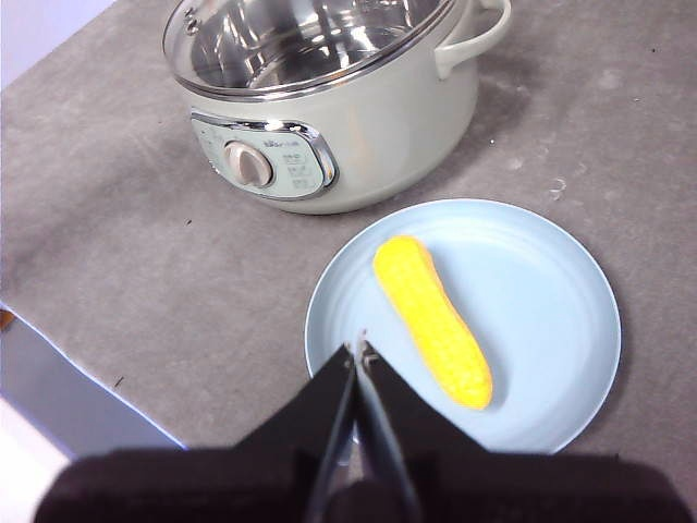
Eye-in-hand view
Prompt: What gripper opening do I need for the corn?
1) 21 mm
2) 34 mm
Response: 2

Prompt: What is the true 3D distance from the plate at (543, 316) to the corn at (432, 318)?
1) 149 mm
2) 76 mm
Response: 2

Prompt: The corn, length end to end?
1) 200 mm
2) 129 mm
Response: 2

